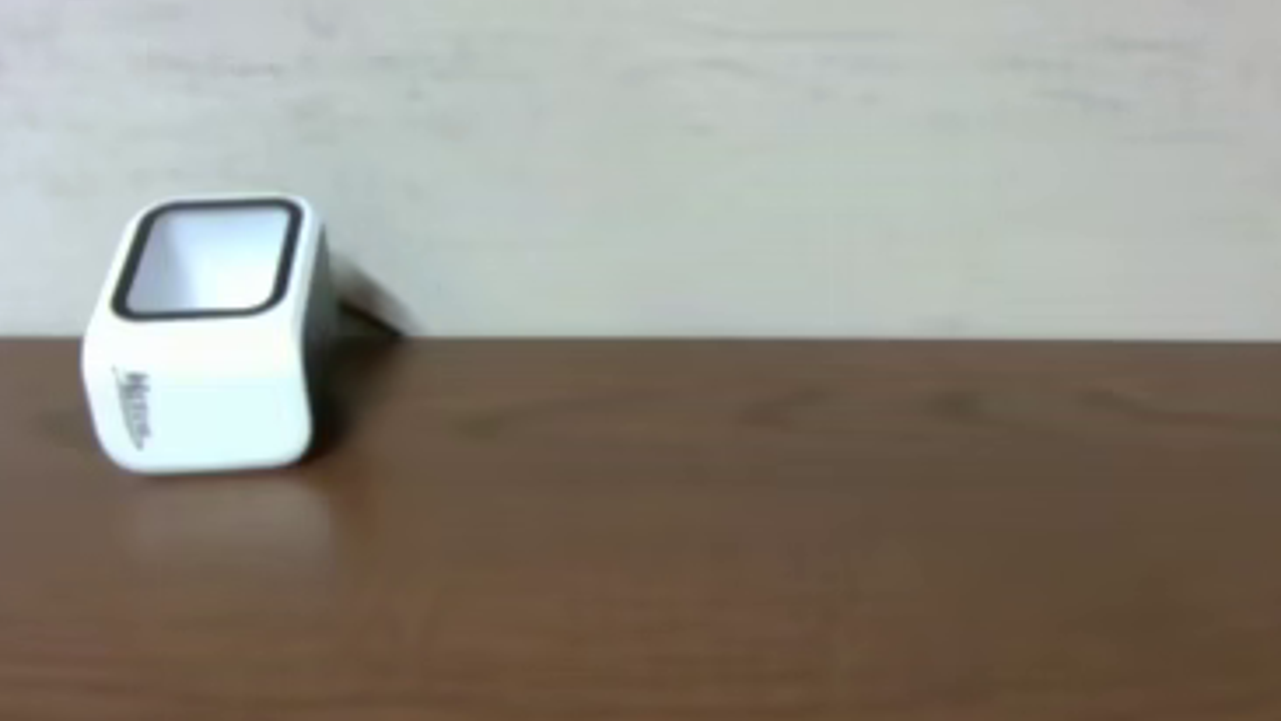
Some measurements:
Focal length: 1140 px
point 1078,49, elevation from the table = 5.7 inches
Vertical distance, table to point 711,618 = 0.0 inches
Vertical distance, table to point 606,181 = 3.2 inches
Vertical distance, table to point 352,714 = 0.0 inches
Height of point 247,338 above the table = 2.3 inches
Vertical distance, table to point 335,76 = 5.2 inches
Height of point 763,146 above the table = 3.9 inches
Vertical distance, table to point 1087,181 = 3.3 inches
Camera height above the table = 9.4 inches
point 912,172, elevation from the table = 3.4 inches
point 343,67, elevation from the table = 5.3 inches
